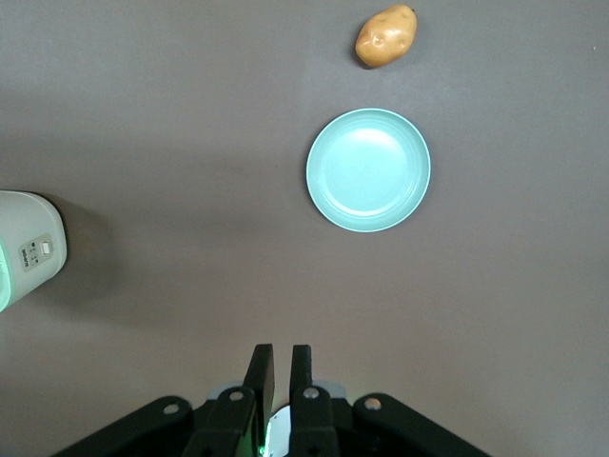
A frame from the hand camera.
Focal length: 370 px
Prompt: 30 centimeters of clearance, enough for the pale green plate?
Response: Yep

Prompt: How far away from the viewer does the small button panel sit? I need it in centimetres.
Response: Depth: 55.8 centimeters.

